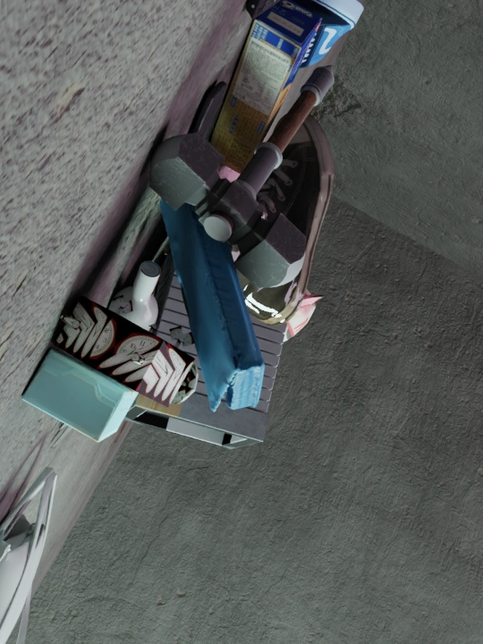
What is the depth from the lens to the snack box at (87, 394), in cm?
75.6
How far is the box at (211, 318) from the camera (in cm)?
72.7
